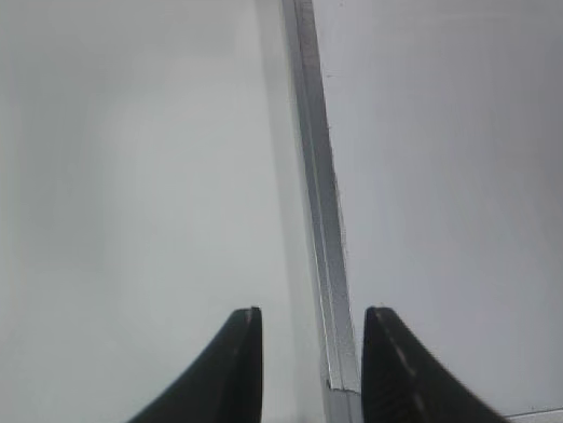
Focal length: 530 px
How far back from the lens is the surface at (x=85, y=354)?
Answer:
approx. 321 millimetres
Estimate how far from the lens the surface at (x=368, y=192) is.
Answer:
approx. 326 millimetres
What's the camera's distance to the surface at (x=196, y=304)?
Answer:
approx. 323 millimetres
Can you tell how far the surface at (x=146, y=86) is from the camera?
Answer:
approx. 330 millimetres
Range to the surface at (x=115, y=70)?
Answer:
approx. 331 millimetres
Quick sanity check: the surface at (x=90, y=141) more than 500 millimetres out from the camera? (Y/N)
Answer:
N
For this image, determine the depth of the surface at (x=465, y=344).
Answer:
approx. 321 millimetres
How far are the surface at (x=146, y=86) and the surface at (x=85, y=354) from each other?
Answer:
approx. 164 millimetres
